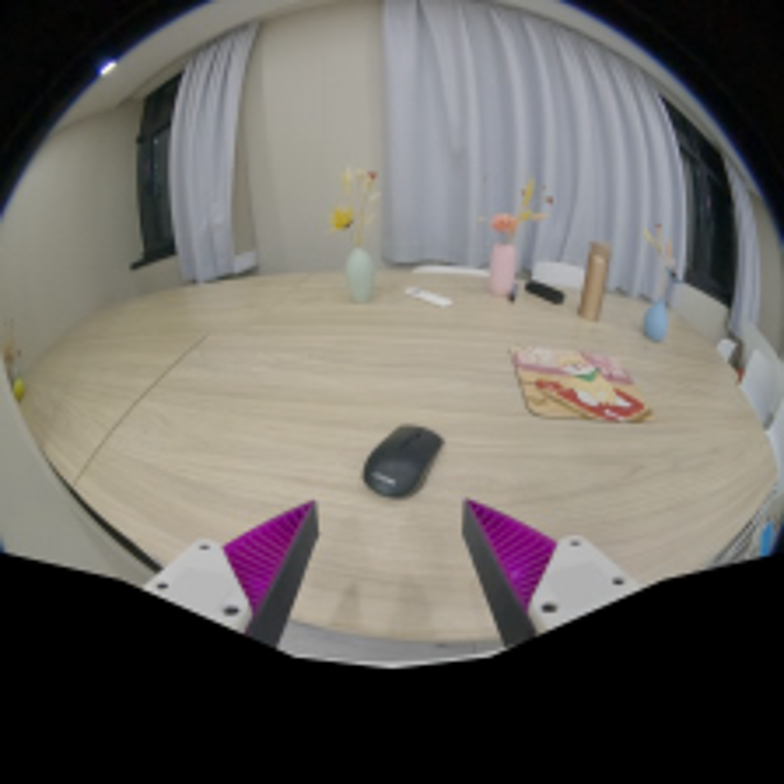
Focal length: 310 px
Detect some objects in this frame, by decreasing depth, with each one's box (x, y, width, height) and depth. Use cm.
white chair: [532, 262, 52, 28], 120.1 cm
pink vase: [490, 245, 24, 53], 74.1 cm
light green vase: [346, 248, 28, 56], 66.7 cm
yellow flower: [332, 206, 22, 25], 60.7 cm
brown cylindrical bottle: [578, 242, 34, 80], 57.5 cm
colorful mouse pad: [511, 346, 140, 78], 45.1 cm
black computer mouse: [364, 427, 80, 70], 30.0 cm

